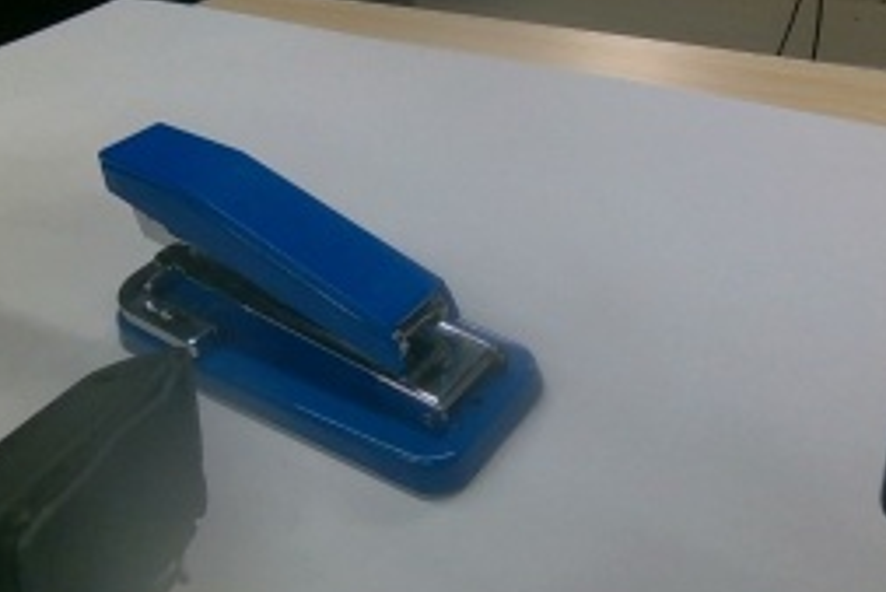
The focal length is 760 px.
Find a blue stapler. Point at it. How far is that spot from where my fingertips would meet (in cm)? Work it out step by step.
Where the fingertips would meet: at (535, 372), depth ≈ 11.2 cm
Blue stapler: at (334, 345), depth ≈ 19.4 cm
Forward = object depth - fingertip depth = 19.4 - 11.2 = 8.2 cm
Right of the fingertips ≈ -4.5 cm
Down from the fingertips ≈ -0.2 cm
Distance = sqrt(forward^2 + right^2 + down^2) = sqrt(8.2^2 + (-4.5)^2 + (-0.2)^2) = 9.4 cm
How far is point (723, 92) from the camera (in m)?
0.38
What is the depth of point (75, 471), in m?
0.07
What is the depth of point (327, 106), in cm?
36.0
